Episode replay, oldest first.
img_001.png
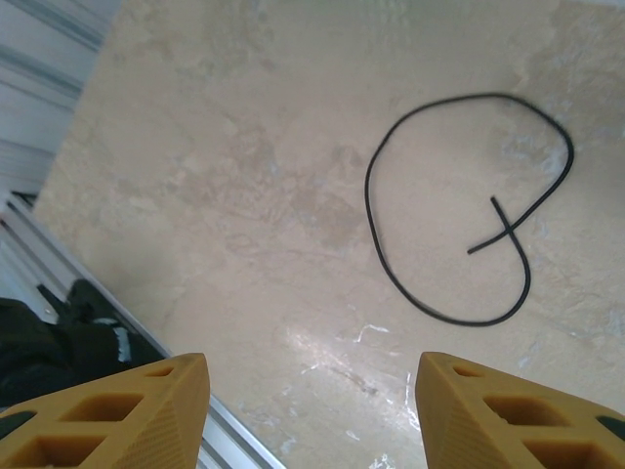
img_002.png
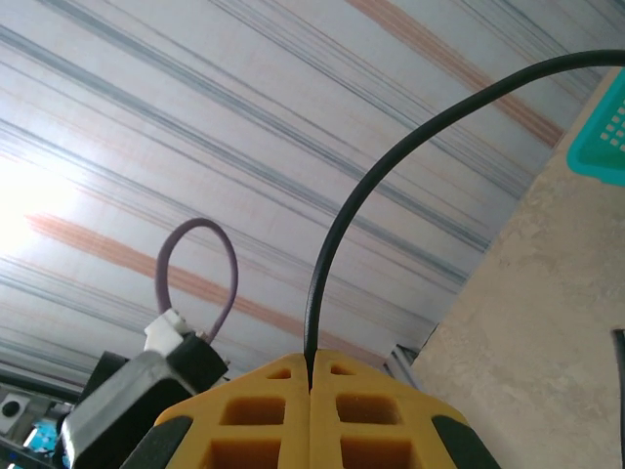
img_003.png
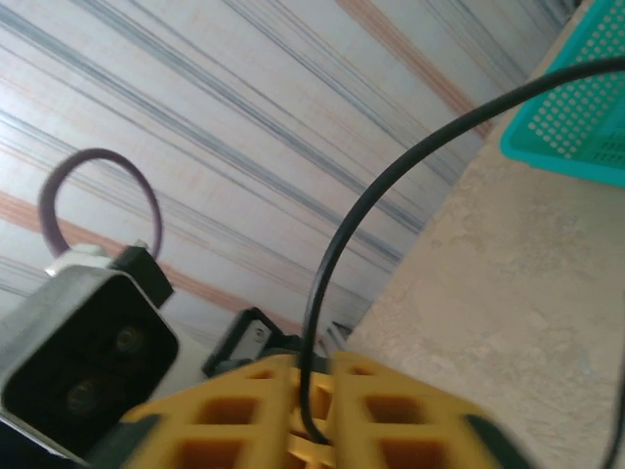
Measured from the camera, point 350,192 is 691 mm away.
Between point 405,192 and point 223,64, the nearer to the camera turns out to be point 223,64.
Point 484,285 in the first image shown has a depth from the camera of 267 mm.
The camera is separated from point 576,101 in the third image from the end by 253 mm.
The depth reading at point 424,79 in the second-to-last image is 615 mm.
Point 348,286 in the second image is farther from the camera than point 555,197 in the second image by 135 mm.
